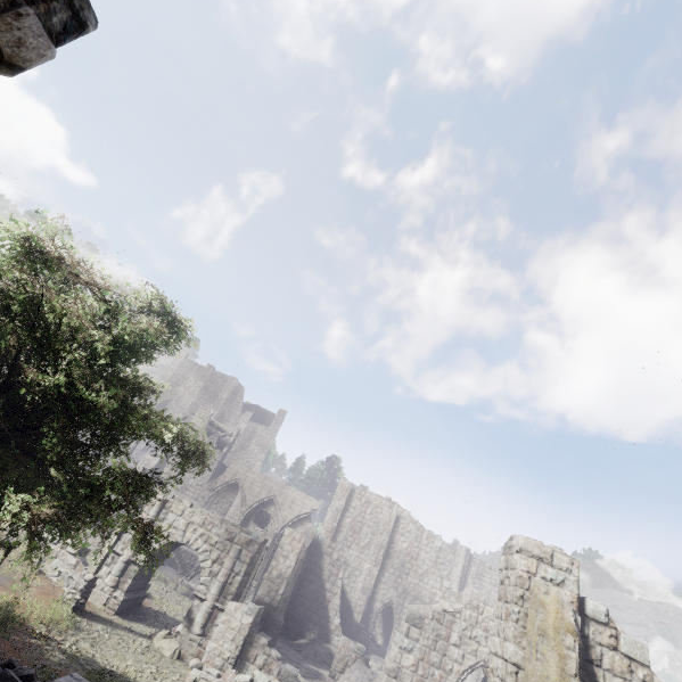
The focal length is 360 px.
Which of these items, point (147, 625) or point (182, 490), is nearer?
point (147, 625)

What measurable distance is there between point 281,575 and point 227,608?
16.5ft

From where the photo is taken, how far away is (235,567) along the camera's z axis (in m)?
17.0

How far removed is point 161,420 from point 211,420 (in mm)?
45210

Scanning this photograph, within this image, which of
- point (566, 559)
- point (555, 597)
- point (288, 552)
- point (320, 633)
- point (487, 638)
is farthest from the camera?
point (320, 633)

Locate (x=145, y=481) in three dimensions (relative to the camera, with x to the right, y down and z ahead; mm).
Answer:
(-3725, 2653, 6996)

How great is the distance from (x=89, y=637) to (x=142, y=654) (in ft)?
6.83

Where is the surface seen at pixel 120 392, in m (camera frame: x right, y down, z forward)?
(-4.37, 1.00, 7.27)

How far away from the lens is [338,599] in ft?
79.8

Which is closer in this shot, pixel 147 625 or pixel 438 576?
pixel 147 625

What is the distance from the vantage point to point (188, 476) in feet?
150

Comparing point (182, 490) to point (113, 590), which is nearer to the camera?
point (113, 590)

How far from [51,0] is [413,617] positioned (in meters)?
19.8

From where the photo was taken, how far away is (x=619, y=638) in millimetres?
7966

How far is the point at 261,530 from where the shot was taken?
35.6m

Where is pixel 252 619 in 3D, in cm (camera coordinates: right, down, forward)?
(-379, 1189, 1566)

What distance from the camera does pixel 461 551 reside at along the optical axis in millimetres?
41605

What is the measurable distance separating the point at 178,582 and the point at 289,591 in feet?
33.7

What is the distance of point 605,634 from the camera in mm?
8009

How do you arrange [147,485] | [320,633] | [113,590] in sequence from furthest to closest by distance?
1. [320,633]
2. [113,590]
3. [147,485]

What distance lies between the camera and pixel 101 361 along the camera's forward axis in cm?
773

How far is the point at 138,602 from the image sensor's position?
17634 millimetres

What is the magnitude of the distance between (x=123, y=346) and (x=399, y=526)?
34.5 meters
